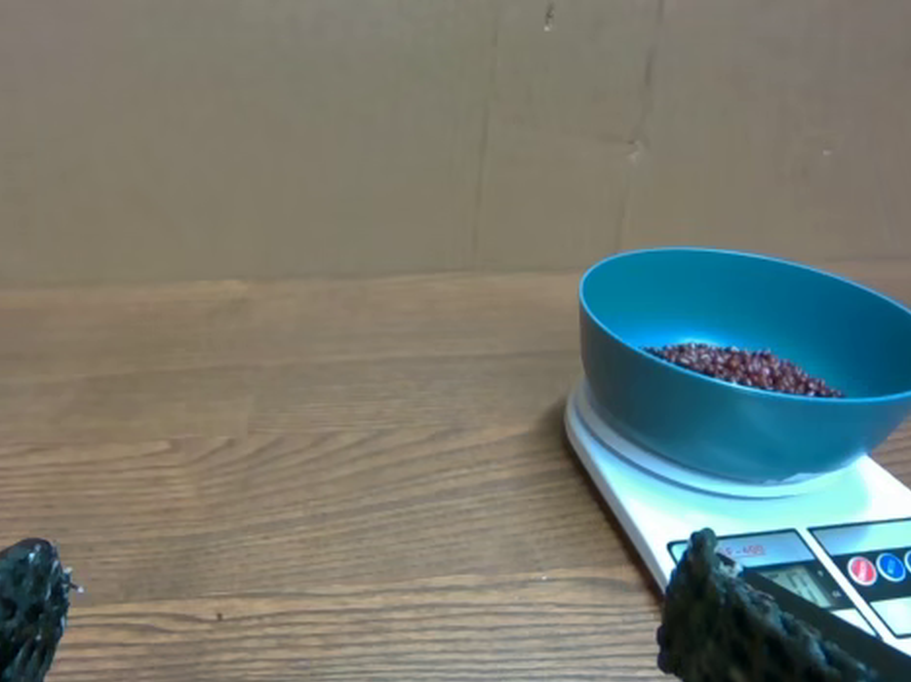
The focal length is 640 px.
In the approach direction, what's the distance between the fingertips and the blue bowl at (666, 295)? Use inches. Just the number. 12.0
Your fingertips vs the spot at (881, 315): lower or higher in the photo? lower
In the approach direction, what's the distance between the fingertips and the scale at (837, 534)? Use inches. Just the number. 6.3
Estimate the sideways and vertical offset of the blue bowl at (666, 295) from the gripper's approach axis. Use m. right by 0.185 / down by 0.071
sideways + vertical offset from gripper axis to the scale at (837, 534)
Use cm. right by 22.2 / down by 13.8
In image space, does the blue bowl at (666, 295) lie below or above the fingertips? above
